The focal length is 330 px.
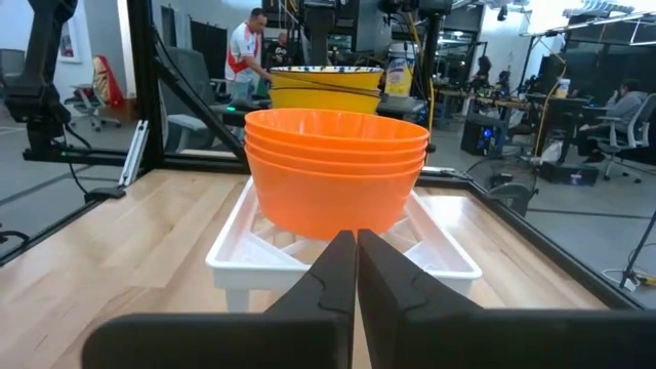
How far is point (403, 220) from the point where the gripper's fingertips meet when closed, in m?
0.143

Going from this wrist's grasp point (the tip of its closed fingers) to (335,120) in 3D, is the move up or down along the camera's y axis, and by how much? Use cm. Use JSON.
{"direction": "up", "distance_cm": 7.3}

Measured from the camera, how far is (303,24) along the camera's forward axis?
79.7 centimetres

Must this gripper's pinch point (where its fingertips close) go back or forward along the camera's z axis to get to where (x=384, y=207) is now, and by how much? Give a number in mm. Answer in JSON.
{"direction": "forward", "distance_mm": 85}

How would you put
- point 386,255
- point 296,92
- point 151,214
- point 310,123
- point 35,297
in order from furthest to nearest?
1. point 151,214
2. point 35,297
3. point 296,92
4. point 310,123
5. point 386,255

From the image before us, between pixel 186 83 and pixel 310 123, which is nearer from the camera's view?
pixel 310 123

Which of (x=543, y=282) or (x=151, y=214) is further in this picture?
(x=151, y=214)

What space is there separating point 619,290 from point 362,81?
410mm

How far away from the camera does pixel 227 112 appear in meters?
1.249

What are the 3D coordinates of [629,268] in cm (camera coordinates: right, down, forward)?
(201.4, 53.7, 217.3)

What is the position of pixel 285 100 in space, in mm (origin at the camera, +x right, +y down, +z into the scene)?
(-38, -82, 316)

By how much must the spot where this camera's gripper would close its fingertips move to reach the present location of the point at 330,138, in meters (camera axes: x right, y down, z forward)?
(-0.008, -0.043, 0.063)

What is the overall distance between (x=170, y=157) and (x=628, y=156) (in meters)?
5.871

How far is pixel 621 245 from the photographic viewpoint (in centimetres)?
265.5

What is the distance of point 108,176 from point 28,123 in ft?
0.615

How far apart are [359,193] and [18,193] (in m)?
3.376

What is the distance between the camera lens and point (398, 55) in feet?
4.525

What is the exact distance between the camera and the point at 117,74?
4756 millimetres

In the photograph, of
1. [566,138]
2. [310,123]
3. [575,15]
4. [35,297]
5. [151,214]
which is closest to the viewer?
[310,123]

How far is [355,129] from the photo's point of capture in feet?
0.888

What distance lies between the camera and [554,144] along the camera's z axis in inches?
163.62

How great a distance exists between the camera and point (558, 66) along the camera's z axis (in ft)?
15.126

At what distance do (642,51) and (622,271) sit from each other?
3811 mm

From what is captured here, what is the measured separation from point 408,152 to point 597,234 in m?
3.531

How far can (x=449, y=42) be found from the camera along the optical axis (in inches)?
219.70

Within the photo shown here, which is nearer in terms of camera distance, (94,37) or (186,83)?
(186,83)

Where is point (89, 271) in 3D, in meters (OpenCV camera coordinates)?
(-0.273, 0.098, 0.382)
